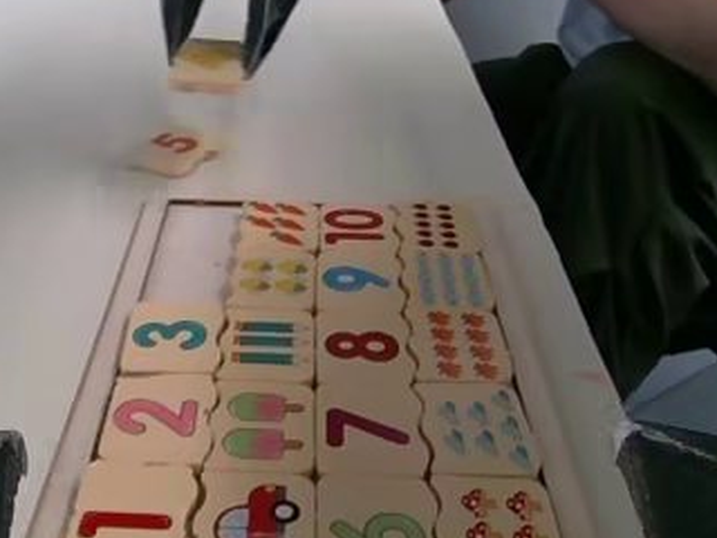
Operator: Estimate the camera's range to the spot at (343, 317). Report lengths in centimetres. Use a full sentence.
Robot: The photo places the spot at (343, 317) at a depth of 27.3 centimetres.
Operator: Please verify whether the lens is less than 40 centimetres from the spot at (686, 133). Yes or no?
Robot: no
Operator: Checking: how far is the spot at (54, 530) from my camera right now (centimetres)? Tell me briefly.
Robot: The scene depth at the spot at (54, 530) is 19.1 centimetres.
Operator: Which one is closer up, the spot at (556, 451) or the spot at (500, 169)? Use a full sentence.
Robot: Comparing how far the spot at (556, 451) and the spot at (500, 169) are from the camera, the nearer is the spot at (556, 451).
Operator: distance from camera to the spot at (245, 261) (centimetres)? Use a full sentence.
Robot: The spot at (245, 261) has a depth from the camera of 29.8 centimetres.
